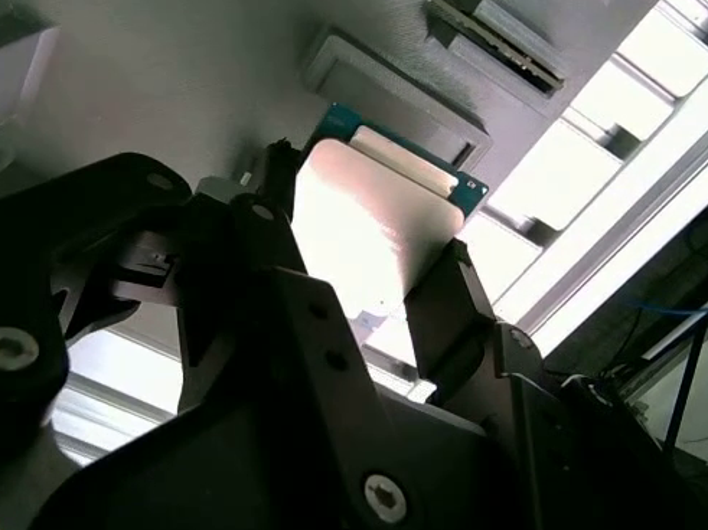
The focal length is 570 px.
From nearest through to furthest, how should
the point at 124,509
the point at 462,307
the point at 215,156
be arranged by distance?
the point at 124,509 → the point at 462,307 → the point at 215,156

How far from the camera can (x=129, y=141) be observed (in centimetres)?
17.5

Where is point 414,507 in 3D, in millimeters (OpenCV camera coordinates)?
(7, 28, 65)

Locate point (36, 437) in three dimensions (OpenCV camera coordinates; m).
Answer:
(-0.037, 0.020, 0.063)

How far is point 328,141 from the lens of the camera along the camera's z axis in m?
0.14

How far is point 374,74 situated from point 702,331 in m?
1.13

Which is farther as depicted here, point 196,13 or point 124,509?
point 196,13

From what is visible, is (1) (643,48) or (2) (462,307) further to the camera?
(1) (643,48)

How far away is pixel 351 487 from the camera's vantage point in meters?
0.06

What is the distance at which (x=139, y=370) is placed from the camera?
9.29 inches

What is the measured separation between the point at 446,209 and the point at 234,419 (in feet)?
0.30

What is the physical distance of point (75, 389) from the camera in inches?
9.52

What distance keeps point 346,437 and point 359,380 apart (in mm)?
12

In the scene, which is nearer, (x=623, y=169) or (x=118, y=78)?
(x=118, y=78)

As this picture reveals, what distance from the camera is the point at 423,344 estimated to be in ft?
0.47

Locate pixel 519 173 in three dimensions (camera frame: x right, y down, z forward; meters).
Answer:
(0.055, -0.031, 0.196)

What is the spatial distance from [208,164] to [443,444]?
12.7 centimetres

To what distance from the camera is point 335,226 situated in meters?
0.14

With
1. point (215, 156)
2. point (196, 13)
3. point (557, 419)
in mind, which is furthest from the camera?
point (215, 156)

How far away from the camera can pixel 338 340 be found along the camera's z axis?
0.09 m

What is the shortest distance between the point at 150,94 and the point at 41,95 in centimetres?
3.4

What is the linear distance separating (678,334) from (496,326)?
1.03 m

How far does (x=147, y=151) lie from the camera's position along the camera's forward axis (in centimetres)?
17.7
